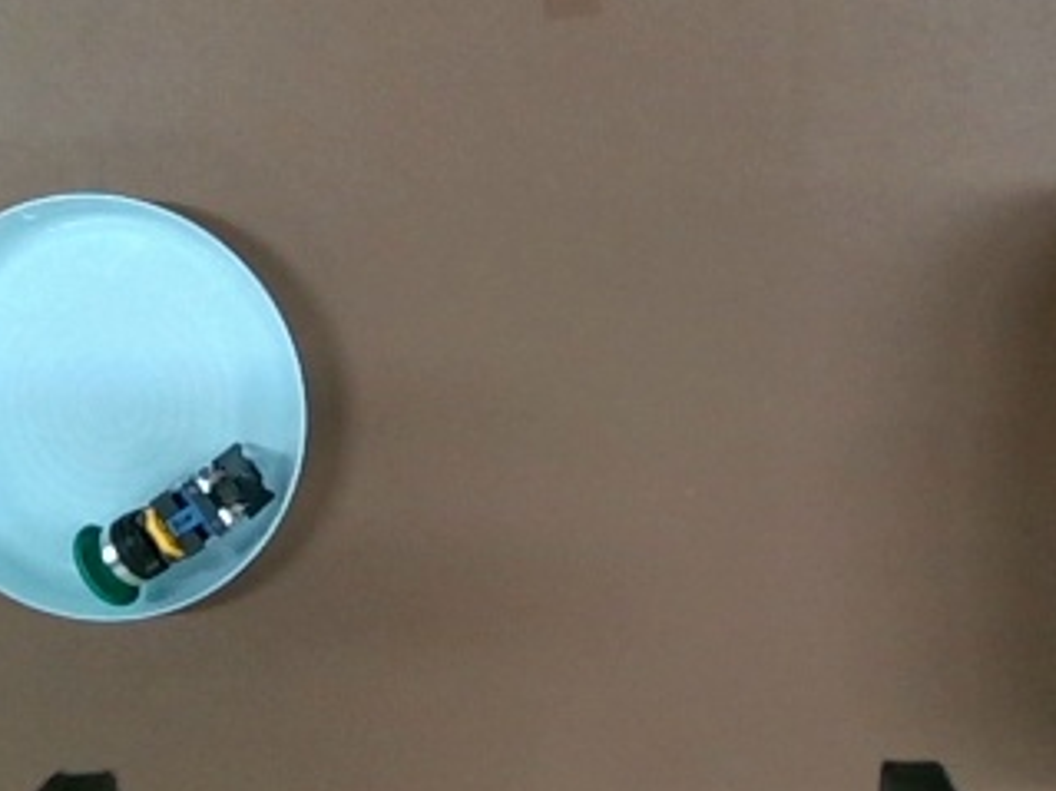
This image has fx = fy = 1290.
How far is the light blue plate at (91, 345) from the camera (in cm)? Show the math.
Real size ≈ 18.2 cm
Opposite edges: (97, 196), (97, 620)
Apparent size = 620 - 196 = 424 px
Distance from the camera = focal length * real size / apparent size = 1290 * 18.2 / 424 = 55.4 cm
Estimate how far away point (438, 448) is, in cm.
55.1
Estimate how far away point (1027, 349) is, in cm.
52.8
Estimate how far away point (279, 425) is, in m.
0.549
